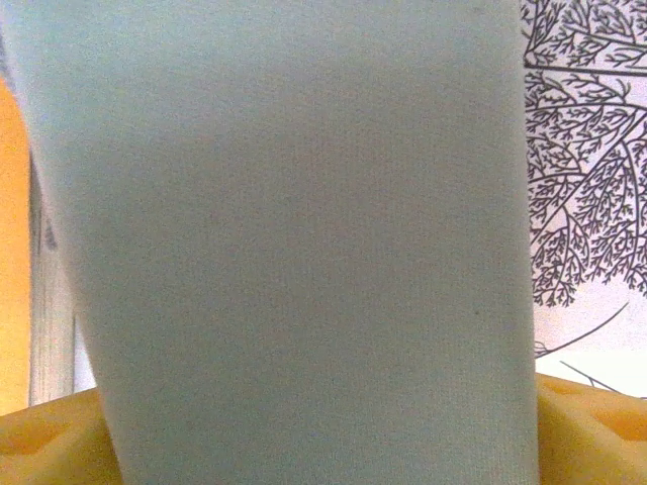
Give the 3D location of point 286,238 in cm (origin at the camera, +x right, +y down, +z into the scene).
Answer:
(-0.6, 0.0, 5.5)

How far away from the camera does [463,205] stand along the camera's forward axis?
56 millimetres

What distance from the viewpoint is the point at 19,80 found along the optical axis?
0.050 meters

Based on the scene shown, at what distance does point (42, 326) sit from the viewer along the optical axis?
93 mm

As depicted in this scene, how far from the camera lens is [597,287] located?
0.330 feet

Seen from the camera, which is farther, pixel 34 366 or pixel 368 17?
pixel 34 366

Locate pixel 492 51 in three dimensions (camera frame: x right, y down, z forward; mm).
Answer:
(23, -26, 53)

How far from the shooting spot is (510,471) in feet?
0.214

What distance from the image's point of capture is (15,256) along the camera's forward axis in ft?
0.281

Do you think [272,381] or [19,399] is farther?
[19,399]

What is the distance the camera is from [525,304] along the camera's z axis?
0.061 meters

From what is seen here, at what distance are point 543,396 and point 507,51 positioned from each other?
0.062 metres

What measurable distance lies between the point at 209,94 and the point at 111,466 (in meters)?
0.067

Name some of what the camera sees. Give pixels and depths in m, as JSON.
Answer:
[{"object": "pale slab", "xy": [303, 222], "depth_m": 0.055}]

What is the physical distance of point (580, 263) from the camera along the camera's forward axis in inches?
3.91

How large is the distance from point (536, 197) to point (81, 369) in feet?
0.423

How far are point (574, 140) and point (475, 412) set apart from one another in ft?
0.228
